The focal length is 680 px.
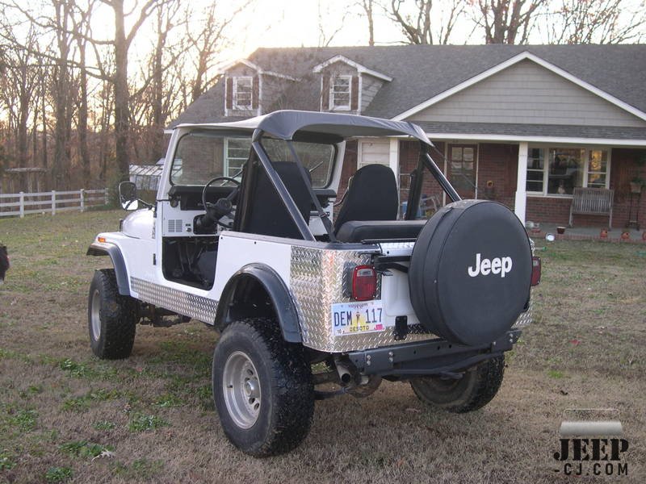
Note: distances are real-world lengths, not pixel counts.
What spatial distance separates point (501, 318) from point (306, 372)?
1.17 meters

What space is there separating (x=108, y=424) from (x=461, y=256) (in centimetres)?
259

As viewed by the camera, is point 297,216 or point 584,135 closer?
point 297,216

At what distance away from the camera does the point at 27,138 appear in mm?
38281

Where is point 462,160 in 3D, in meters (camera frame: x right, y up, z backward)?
(4.31, 2.54, -21.03)

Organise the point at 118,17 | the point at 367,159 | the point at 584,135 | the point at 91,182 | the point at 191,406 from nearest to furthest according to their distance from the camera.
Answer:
the point at 191,406
the point at 584,135
the point at 367,159
the point at 118,17
the point at 91,182

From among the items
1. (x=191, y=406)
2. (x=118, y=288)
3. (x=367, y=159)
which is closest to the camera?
(x=191, y=406)

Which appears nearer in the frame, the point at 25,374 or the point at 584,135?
the point at 25,374

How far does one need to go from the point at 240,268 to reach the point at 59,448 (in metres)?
1.54

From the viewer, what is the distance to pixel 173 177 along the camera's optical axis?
18.2 feet

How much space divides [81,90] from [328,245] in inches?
1274

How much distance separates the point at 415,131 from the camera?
192 inches

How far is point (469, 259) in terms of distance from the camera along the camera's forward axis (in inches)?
147

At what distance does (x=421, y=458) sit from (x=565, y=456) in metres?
0.89

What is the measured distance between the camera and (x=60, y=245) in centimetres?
1483

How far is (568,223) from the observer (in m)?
19.3

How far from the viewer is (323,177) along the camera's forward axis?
6.23 m

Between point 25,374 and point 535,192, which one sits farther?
point 535,192

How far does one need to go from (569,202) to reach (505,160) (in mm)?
2283

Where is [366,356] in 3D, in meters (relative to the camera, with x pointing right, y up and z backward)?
(0.24, -0.63, -3.74)

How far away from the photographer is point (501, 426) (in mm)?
4703

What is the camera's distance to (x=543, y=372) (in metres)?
6.03

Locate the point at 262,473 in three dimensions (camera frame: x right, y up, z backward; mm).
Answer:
(-342, -1318, -3857)
